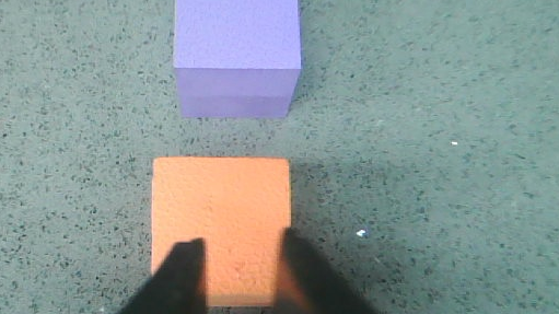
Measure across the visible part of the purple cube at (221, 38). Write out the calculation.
Real span ≈ 5.9 cm
Opposite edges: (175, 38), (299, 38)
Span in pixels = 299 - 175 = 124 px
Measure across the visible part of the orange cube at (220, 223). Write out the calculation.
Real span ≈ 6.2 cm
Opposite edges: (220, 158), (220, 305)
Span in pixels = 305 - 158 = 147 px
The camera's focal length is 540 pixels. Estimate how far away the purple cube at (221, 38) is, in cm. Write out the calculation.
Distance from the camera = focal length · real span / span in pixels = 540 · 5.9 / 124 = 25.7 cm
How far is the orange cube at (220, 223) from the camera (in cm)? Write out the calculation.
Distance from the camera = focal length · real span / span in pixels = 540 · 6.2 / 147 = 22.8 cm
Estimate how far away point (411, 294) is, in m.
0.278
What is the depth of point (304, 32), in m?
0.328
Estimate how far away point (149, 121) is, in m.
0.306
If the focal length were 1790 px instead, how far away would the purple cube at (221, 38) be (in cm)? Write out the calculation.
Distance from the camera = focal length · real span / span in pixels = 1790 · 5.9 / 124 = 85.2 cm
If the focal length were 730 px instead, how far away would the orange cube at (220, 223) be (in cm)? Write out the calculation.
Distance from the camera = focal length · real span / span in pixels = 730 · 6.2 / 147 = 30.8 cm
